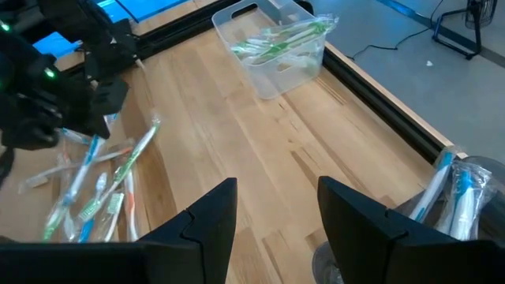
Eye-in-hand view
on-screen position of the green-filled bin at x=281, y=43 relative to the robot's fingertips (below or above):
Above
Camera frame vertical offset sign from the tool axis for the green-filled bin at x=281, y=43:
Up
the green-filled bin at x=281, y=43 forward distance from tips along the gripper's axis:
35.9 cm
